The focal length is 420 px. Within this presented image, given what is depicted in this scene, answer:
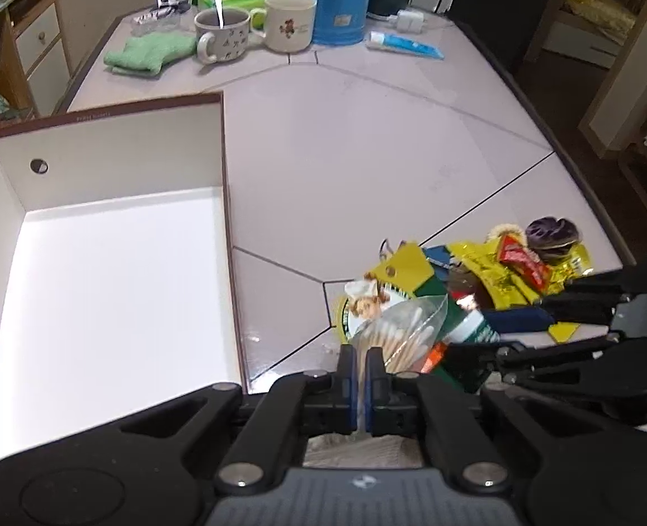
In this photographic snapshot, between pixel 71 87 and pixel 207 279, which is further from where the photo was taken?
pixel 71 87

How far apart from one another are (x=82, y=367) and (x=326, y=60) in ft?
1.803

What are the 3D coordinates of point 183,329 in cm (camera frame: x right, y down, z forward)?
(-11.7, 5.5, 33.1)

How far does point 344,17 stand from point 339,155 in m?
0.305

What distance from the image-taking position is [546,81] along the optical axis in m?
2.336

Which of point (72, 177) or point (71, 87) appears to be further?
point (71, 87)

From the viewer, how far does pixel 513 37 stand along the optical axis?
38.20 inches

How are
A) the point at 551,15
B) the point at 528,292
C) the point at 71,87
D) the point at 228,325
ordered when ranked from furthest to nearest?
the point at 551,15 → the point at 71,87 → the point at 528,292 → the point at 228,325

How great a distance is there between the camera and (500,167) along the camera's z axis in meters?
0.506

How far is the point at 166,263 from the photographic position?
0.364 m

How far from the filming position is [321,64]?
599 millimetres

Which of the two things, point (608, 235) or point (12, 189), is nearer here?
point (12, 189)

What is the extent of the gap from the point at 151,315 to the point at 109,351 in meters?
0.049

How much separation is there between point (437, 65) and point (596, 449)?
0.720 metres

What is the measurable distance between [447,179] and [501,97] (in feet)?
0.911

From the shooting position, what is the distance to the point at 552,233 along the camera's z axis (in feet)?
1.273

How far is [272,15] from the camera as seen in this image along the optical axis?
55.2 centimetres

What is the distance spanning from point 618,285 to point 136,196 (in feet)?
1.418

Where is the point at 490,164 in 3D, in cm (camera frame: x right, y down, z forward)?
(21.8, -12.9, 50.5)

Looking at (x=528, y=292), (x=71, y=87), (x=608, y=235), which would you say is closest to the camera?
(x=528, y=292)

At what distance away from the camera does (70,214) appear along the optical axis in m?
0.382

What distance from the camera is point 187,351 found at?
320 mm

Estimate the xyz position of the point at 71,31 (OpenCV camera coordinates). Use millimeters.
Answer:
(-886, -770, 1063)
